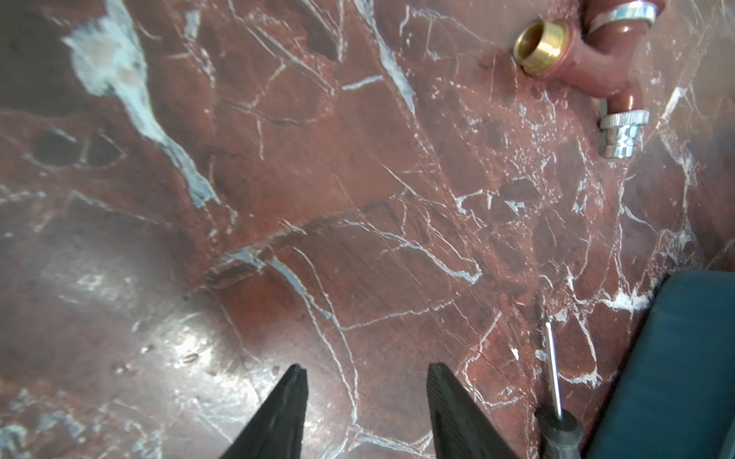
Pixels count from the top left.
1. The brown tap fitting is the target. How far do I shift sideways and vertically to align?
10.0 cm right and 10.4 cm up to line up with the brown tap fitting.
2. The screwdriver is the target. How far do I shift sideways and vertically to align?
13.1 cm right and 10.2 cm down to line up with the screwdriver.
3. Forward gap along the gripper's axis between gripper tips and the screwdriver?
Roughly 3.6 cm.
